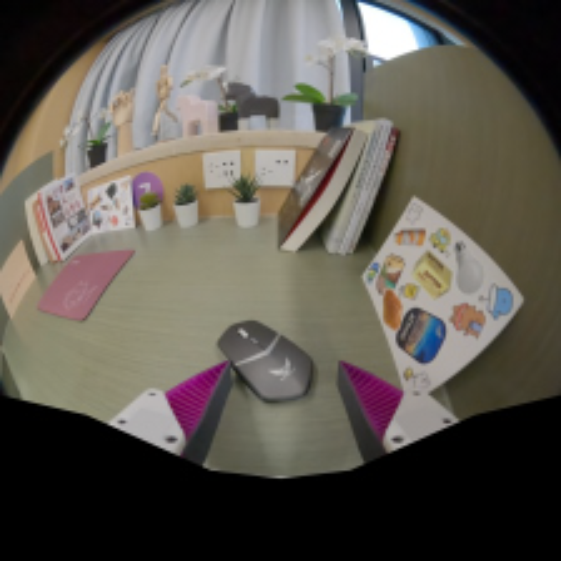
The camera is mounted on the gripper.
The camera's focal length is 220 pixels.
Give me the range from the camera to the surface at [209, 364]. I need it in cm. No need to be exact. 21 cm
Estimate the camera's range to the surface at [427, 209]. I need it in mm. 216 mm
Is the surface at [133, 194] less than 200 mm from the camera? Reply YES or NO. NO
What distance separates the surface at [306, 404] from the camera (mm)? 175 mm
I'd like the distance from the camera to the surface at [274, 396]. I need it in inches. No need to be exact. 7 in
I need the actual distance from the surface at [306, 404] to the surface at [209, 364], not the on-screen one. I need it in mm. 106 mm
